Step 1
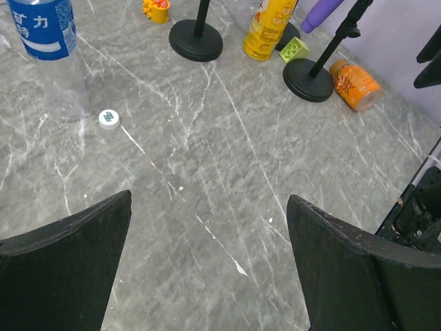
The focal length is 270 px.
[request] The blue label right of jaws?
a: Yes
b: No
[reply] b: No
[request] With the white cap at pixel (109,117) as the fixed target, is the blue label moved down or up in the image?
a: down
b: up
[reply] a: down
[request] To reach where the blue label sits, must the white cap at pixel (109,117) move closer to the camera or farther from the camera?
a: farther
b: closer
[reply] b: closer
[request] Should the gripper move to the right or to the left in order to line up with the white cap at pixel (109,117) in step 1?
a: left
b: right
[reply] a: left
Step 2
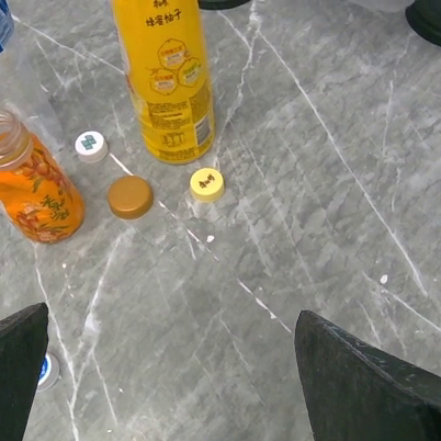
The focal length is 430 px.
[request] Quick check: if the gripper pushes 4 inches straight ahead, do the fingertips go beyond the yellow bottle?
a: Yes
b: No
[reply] b: No
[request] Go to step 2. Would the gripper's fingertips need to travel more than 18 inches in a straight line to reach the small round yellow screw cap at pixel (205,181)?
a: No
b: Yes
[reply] a: No
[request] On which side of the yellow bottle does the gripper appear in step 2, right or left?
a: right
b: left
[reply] a: right
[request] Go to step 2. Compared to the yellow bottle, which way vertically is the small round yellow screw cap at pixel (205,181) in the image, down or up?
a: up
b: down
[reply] b: down
